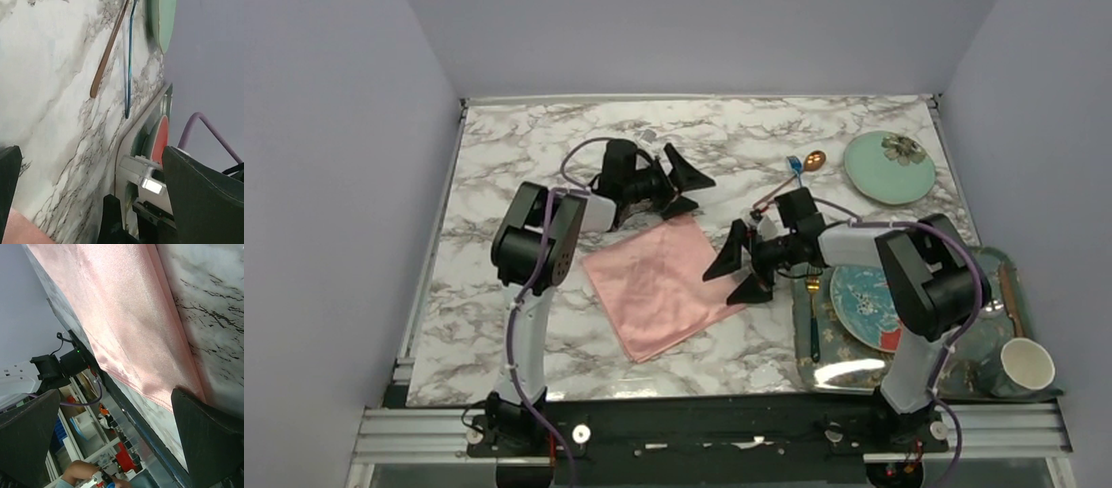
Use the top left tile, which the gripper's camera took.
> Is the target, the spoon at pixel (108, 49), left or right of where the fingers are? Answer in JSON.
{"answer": "right"}
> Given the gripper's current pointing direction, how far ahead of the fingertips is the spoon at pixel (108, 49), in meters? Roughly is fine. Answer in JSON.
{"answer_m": 0.15}
